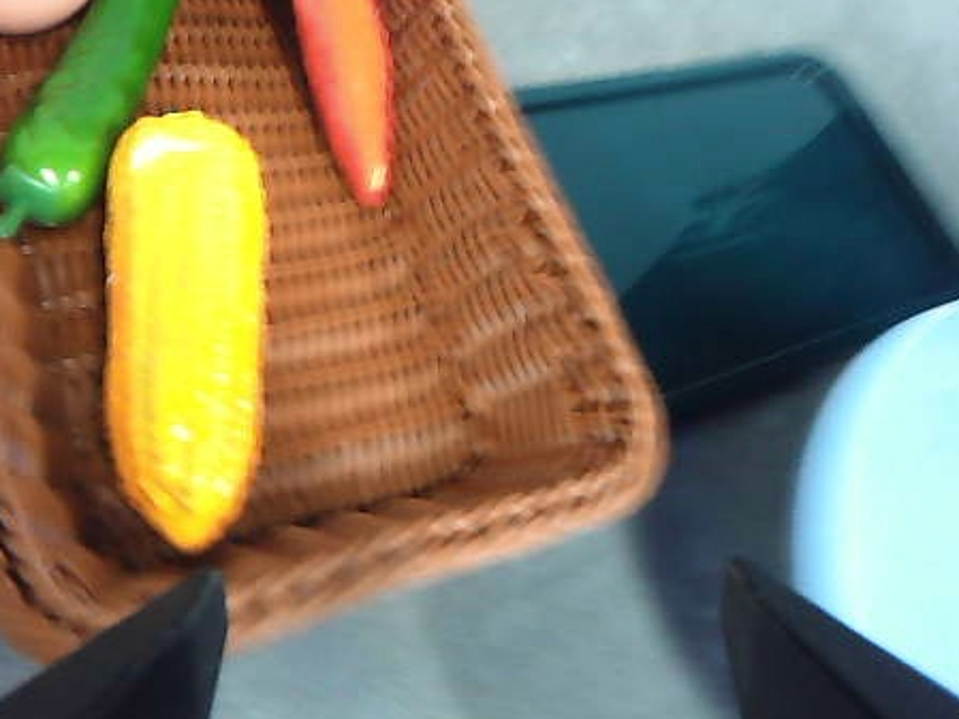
Input: Is the corn at column 186, row 327 neither left of the centre nor in the exact middle of the photo?
Output: No
Input: Scrolling through this picture from its lower end, which of the corn at column 186, row 327 or the green pepper at column 105, row 54 do you come across first?
Output: The corn
